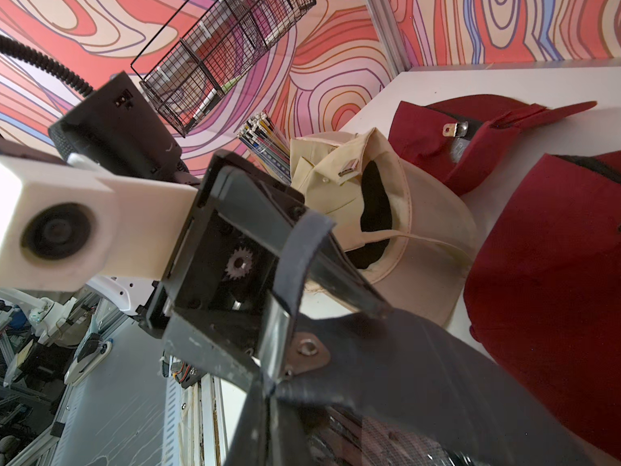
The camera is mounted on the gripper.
the surface at (419, 258) vs the surface at (366, 87) closest	the surface at (419, 258)
viewer distance to the surface at (3, 63)	18.1 inches
distance camera to the surface at (349, 168)	12.3 inches
dist the surface at (109, 51) to the surface at (366, 87)	25.1 inches
distance from the surface at (3, 63) to the surface at (419, 258)	32.6 inches
range delta the surface at (109, 51) minus the surface at (588, 278)	10.7 inches
the surface at (299, 70) camera range	27.5 inches
